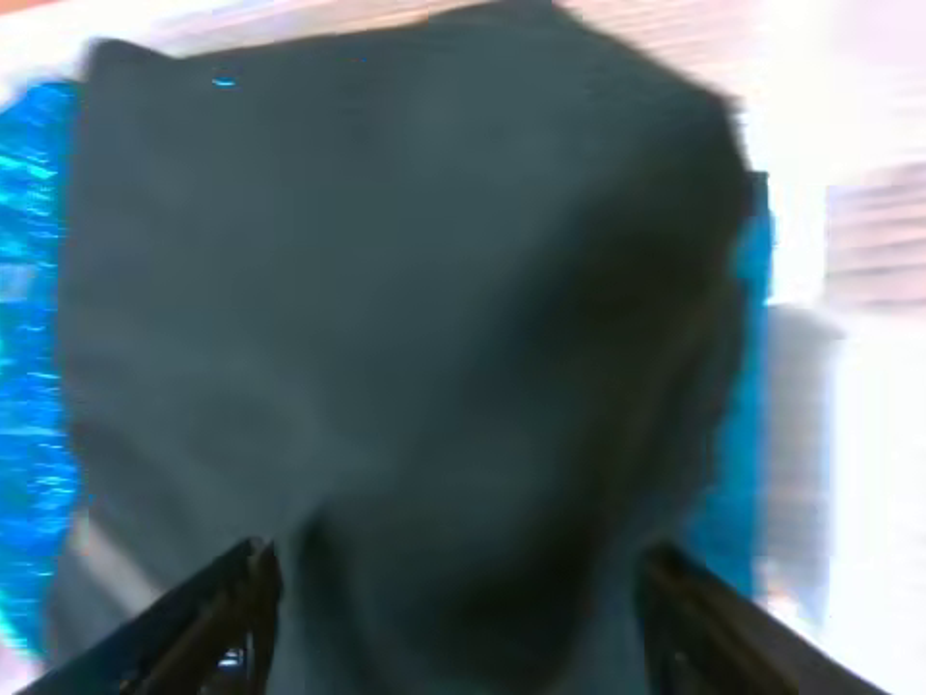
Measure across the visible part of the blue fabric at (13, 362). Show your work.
Real size ≈ 19.2 cm
Edge pixels: (2, 633), (24, 94)
Size in the image = √((24 − 2)² + (633 − 94)²) = 539 px
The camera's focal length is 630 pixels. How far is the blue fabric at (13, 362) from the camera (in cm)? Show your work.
Depth = focal length × real size ÷ size in the image = 630 × 19.2 ÷ 539 = 22.4 cm
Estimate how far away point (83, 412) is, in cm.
19.3
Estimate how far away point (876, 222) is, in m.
0.23
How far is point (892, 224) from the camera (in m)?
0.22
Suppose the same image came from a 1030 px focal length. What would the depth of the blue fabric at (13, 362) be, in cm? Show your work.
Depth = focal length × real size ÷ size in the image = 1030 × 19.2 ÷ 539 = 36.7 cm
